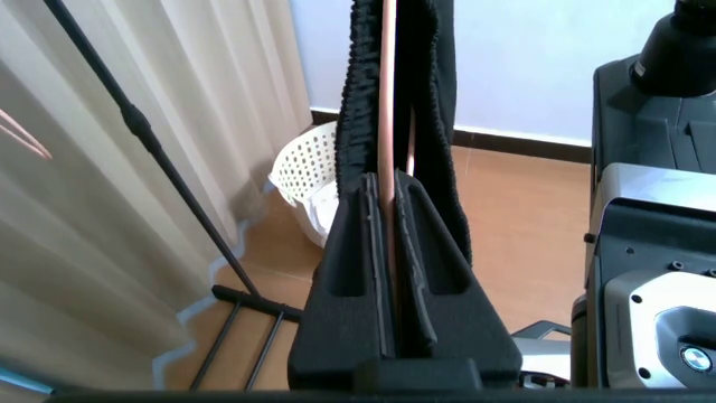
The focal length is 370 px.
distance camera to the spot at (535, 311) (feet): 3.8
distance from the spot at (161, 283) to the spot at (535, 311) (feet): 3.9
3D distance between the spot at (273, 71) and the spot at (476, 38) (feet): 2.6
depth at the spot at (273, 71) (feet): 4.7
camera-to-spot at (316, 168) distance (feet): 4.7
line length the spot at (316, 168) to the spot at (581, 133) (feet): 3.6
